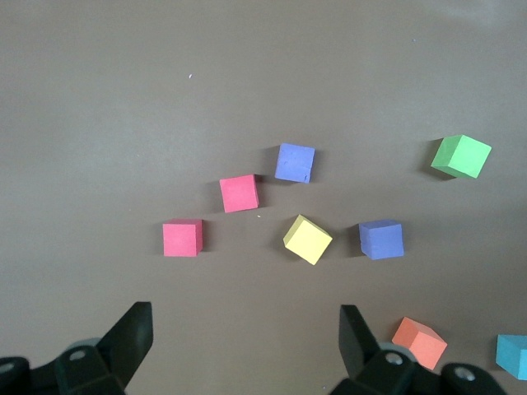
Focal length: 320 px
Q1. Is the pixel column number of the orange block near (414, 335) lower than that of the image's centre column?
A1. no

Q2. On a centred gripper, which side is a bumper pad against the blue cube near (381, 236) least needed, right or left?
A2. left

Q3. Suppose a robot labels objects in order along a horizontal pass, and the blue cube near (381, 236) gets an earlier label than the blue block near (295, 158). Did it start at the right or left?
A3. right

